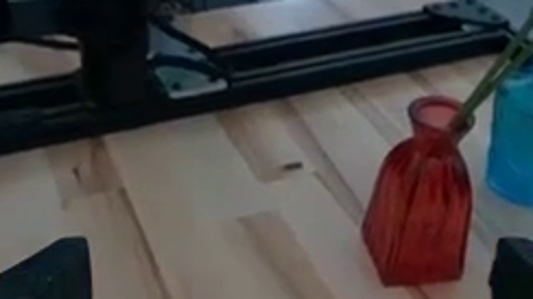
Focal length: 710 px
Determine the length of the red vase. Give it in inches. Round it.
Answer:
4 in
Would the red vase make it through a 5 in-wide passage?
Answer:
yep
